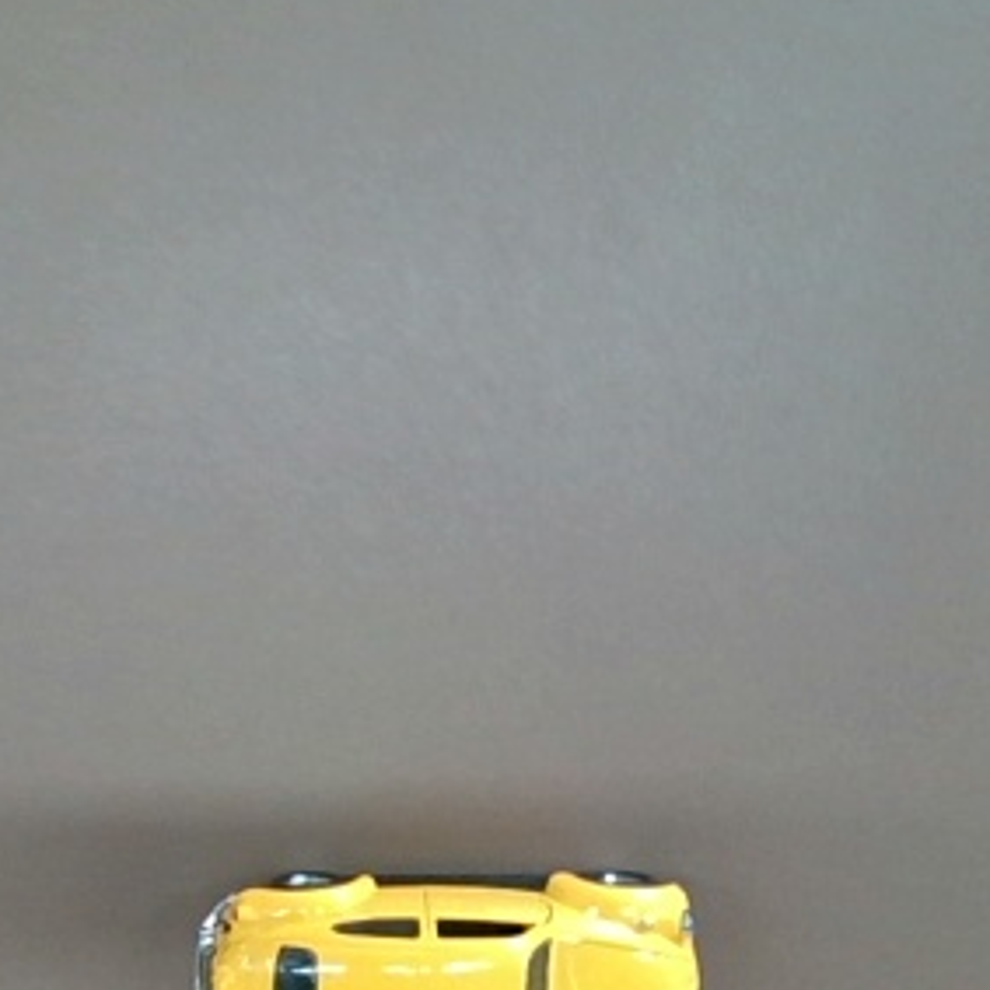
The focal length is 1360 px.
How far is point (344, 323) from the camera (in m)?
0.300
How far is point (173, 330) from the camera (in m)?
0.302
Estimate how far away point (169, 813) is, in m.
0.312
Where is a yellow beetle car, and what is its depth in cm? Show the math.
Location: (393, 988)
Opposite edges: (197, 986), (697, 986)
Span in the image = 697 - 197 = 500 px
Actual span: about 10.9 cm
Distance = focal length * actual span / span in the image = 1360 * 10.9 / 500 = 29.6 cm
